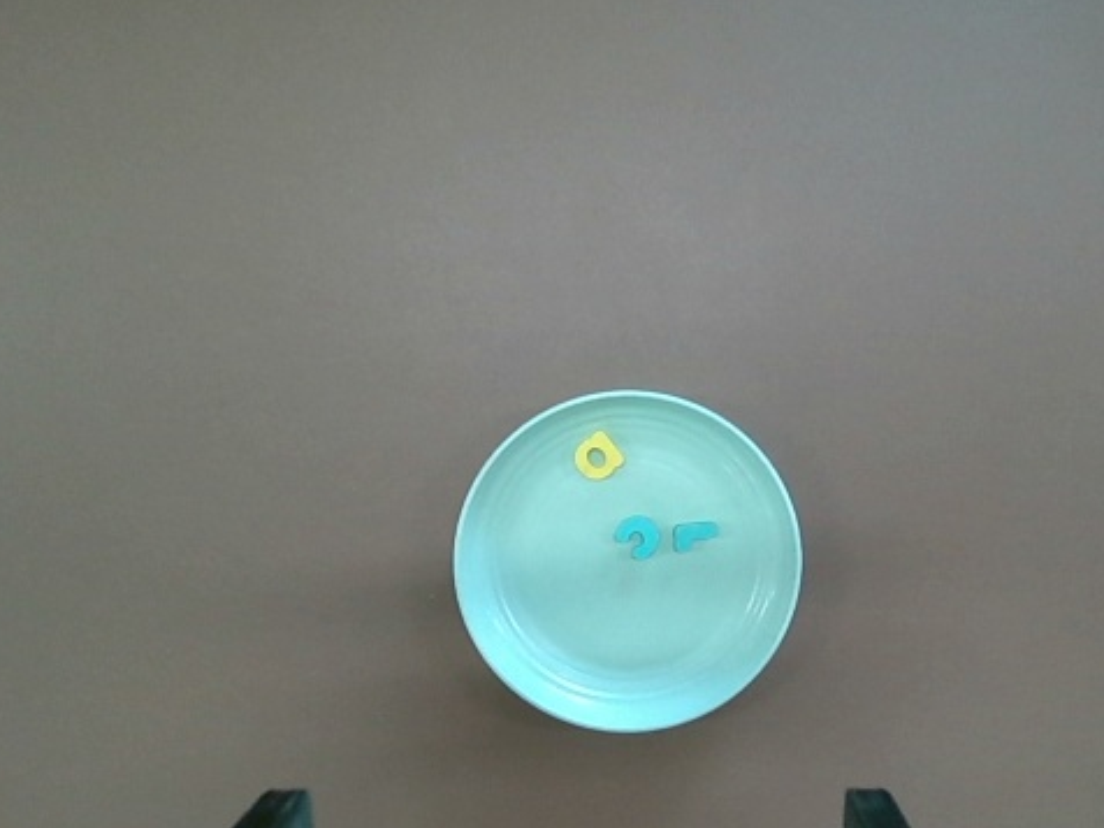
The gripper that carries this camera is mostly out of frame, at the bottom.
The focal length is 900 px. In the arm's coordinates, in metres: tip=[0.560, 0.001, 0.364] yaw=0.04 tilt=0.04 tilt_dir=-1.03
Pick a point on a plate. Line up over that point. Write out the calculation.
Plate: at (627, 592)
Spot straight below the gripper: (608, 498)
Error right in the image ≈ 0.011 m
Error up in the image ≈ -0.056 m
Image right, in the arm's axes = (cos(yaw), sin(yaw)) = (cos(0.04), sin(0.04)) = (0.999, 0.040)
Image up, in the arm's axes = (-sin(yaw), cos(yaw)) = (-0.040, 0.999)
Move = error right × image right + error up × image up = 0.011 × (0.999, 0.040) + (-0.056) × (-0.040, 0.999) = (0.013, -0.056) m
Goal = tip + move = (0.560, 0.001) + (0.013, -0.056) = (0.573, -0.055) m
Distance to move = √(0.013² + (-0.056)²) = 0.057 m
Lined up to begin with (within 0.02 m)? 0.057 ≥ 0.02, so no
